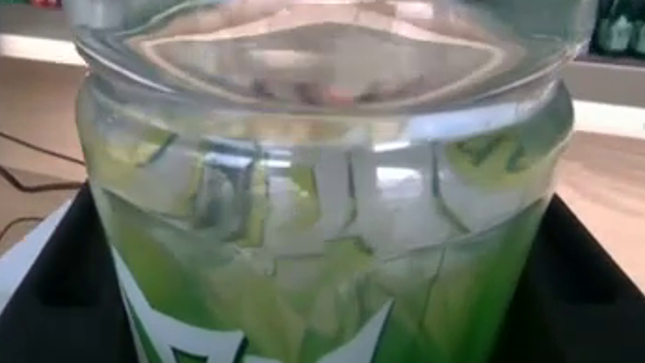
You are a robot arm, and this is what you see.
How far away from the viewer does pixel (x=32, y=209) sit? Measure in cm.
58.3 cm
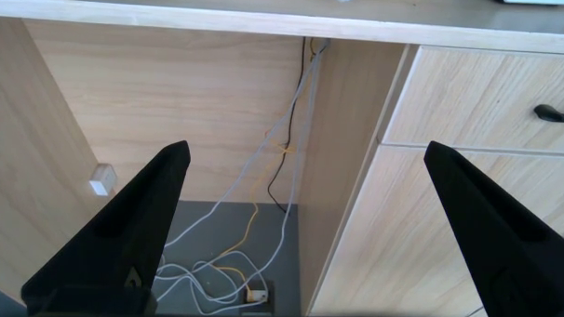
How far away from the viewer does pixel (x=286, y=160) sit? Measure in cm.
107.8 cm
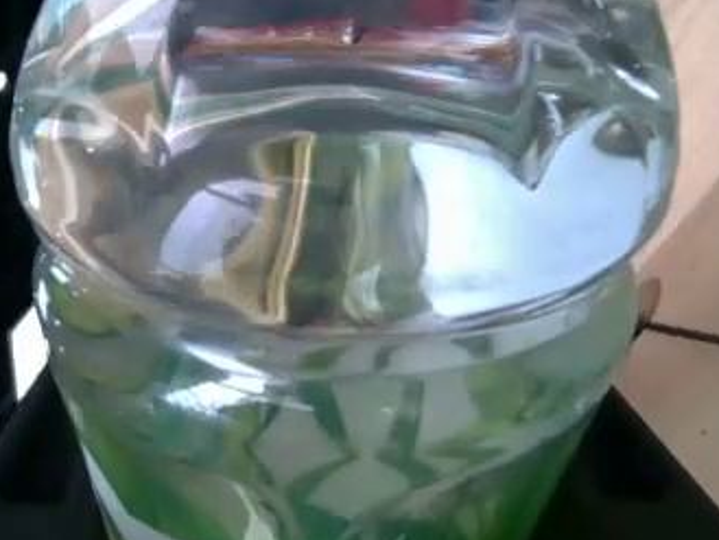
How far away from the viewer does pixel (x=698, y=62) sit? Measure in cm.
40.2 cm
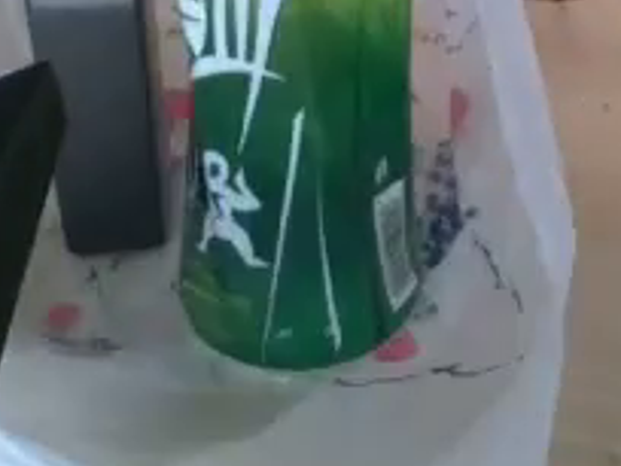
How far away from the viewer does pixel (x=455, y=424) sit? Measure in cm.
22.8 cm
